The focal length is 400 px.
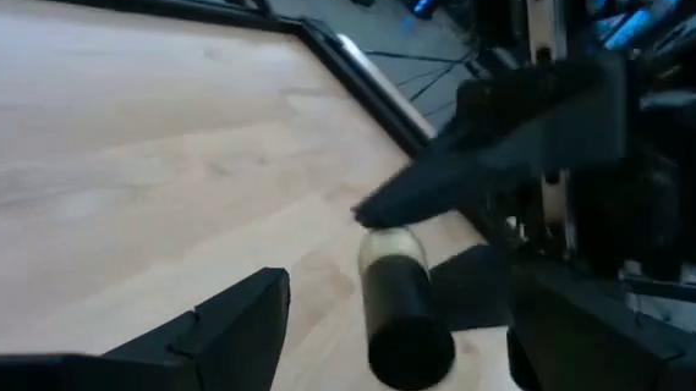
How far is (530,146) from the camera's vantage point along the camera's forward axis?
4.26 inches

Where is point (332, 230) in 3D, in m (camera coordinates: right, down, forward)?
(-0.014, 0.033, 0.369)

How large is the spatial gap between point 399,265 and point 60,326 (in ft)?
0.622

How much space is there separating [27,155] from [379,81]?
1.865ft

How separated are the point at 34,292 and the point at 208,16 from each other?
1.246 feet

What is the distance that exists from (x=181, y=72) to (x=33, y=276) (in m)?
0.243

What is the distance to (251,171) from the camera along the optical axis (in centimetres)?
35.5

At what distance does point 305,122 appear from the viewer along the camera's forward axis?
468mm

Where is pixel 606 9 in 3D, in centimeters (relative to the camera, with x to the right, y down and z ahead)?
(8.0, -5.8, 12.0)

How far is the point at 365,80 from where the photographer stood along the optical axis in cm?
62.8

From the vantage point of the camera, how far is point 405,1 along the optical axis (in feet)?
17.537

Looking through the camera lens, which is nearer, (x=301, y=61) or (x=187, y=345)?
(x=187, y=345)

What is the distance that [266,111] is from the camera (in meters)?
0.433

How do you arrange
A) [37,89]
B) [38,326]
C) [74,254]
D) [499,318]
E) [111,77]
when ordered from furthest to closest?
[111,77], [37,89], [74,254], [38,326], [499,318]

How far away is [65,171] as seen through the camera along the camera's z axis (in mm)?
251

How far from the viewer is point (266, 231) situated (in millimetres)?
318

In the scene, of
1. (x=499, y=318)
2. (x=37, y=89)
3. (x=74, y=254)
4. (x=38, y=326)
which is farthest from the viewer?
(x=37, y=89)

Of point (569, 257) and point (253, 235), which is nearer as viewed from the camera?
point (569, 257)

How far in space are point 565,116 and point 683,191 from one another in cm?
5.5

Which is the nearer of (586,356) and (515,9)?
(586,356)

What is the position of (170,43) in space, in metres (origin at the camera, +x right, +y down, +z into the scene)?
(-0.179, -0.154, 0.408)

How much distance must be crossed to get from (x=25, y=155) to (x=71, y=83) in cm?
8.2

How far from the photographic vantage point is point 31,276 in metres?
0.203
